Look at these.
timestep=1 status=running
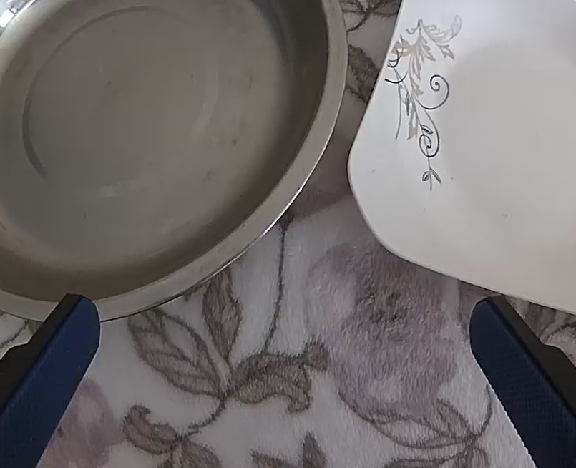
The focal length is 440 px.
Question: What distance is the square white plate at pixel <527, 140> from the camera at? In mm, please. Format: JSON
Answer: {"estimate_mm": 185}

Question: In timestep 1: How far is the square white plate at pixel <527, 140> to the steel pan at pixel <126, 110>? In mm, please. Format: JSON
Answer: {"estimate_mm": 199}

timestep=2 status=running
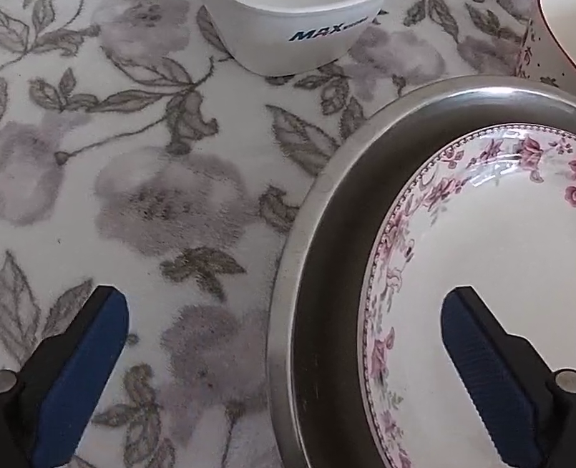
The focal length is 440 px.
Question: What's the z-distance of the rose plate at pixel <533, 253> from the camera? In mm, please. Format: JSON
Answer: {"estimate_mm": 184}

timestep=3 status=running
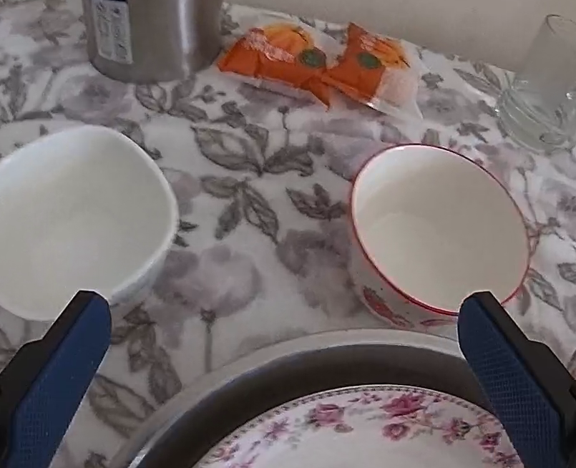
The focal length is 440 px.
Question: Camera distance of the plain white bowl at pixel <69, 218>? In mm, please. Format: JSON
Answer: {"estimate_mm": 262}

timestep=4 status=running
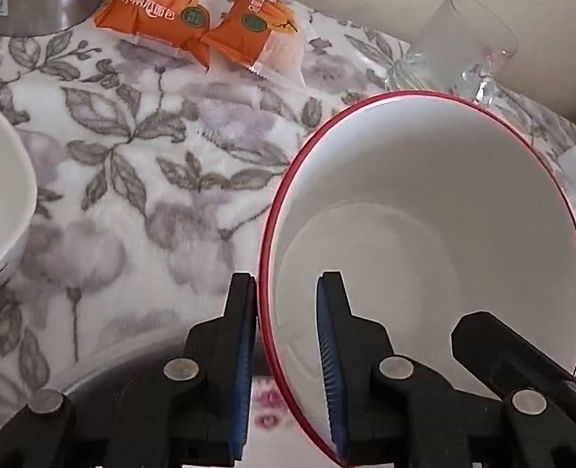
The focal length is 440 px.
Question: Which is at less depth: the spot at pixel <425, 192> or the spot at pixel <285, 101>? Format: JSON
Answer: {"estimate": "spot at pixel <425, 192>"}

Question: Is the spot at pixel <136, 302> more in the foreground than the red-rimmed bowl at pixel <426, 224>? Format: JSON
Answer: {"estimate": false}

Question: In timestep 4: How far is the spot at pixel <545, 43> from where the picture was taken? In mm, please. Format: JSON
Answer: {"estimate_mm": 500}

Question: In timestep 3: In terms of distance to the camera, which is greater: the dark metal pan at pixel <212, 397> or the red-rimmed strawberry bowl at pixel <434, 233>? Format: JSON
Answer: {"estimate": "red-rimmed strawberry bowl"}

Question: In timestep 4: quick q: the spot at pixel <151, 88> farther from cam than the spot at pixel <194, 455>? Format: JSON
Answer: {"estimate": true}

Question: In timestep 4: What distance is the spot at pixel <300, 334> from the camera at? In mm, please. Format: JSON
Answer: {"estimate_mm": 149}

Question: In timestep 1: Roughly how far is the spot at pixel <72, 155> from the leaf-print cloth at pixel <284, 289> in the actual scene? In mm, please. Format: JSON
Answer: {"estimate_mm": 125}

